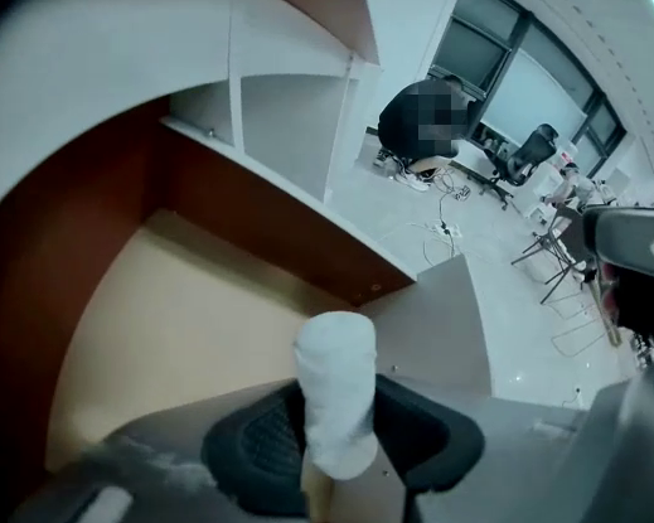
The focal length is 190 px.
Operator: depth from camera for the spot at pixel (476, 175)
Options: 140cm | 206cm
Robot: 206cm
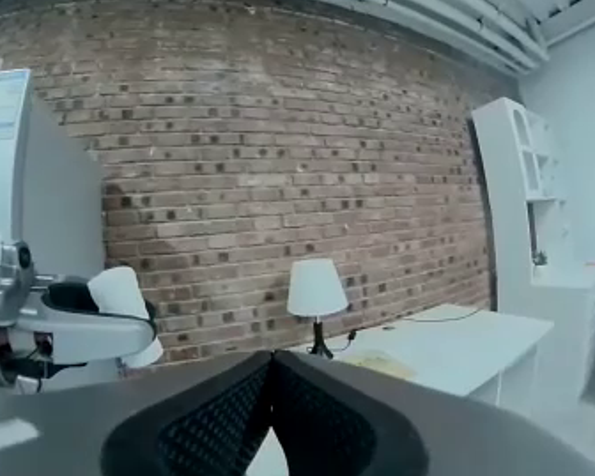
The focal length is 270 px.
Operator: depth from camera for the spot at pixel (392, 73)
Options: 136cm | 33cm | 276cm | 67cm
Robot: 136cm
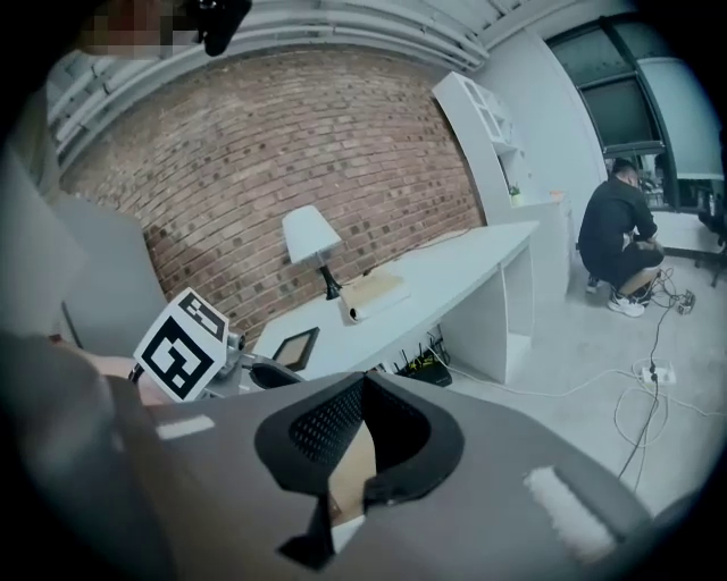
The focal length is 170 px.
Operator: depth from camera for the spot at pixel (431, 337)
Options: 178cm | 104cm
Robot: 104cm
